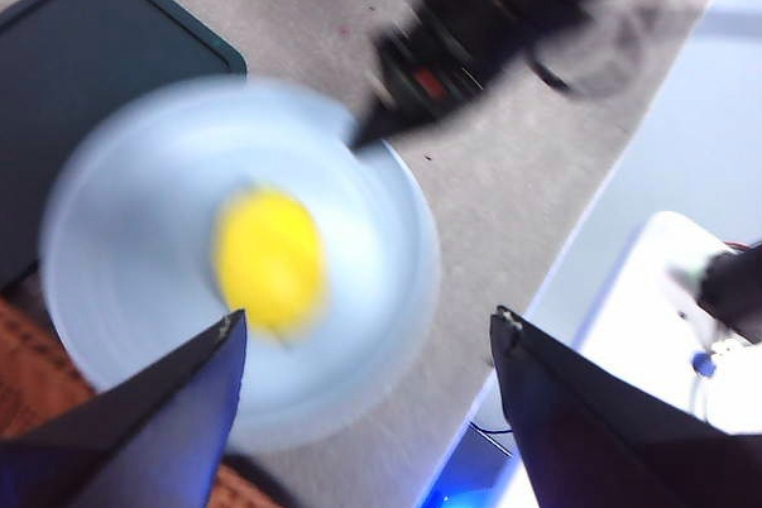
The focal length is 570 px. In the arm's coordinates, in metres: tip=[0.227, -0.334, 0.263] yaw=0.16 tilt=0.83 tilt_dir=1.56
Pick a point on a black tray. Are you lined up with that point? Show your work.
Black tray: at (96, 39)
Spot straight below the gripper: (301, 434)
Offset right in the picture ~ -0.164 m
Offset up in the picture ~ 0.274 m
Picture right, in the arm's axes = (cos(yaw), sin(yaw)) = (cos(0.16), sin(0.16)) = (0.987, 0.159)
Picture up, in the arm's axes = (-sin(yaw), cos(yaw)) = (-0.159, 0.987)
Move = offset right * picture right + offset up * picture up = -0.164 * (0.987, 0.159) + 0.274 * (-0.159, 0.987) = (-0.205, 0.244) m
Goal = tip + move = (0.227, -0.334) + (-0.205, 0.244) = (0.022, -0.090) m
Distance to move = sqrt((-0.205)**2 + 0.244**2) = 0.319 m
Lined up (within 0.02 m)? 0.319 >= 0.02, so no
